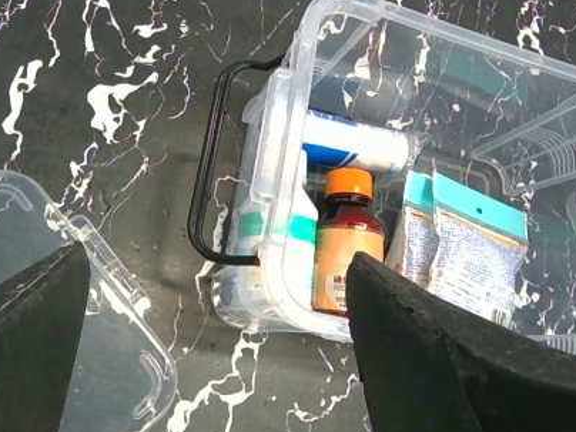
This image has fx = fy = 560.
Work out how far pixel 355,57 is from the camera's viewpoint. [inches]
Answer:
12.4 inches.
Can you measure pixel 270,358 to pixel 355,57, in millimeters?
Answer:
184 millimeters.
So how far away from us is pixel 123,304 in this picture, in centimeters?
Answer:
32.0 centimeters.
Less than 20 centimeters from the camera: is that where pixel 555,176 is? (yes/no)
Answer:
No.
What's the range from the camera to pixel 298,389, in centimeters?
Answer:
34.8 centimeters.
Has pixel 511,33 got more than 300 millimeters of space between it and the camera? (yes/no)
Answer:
Yes.
